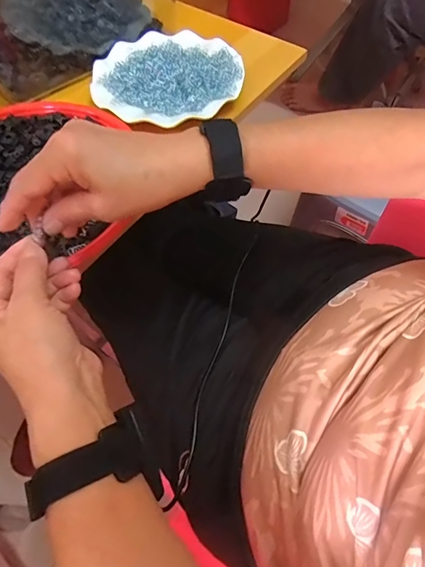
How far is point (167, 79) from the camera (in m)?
0.510
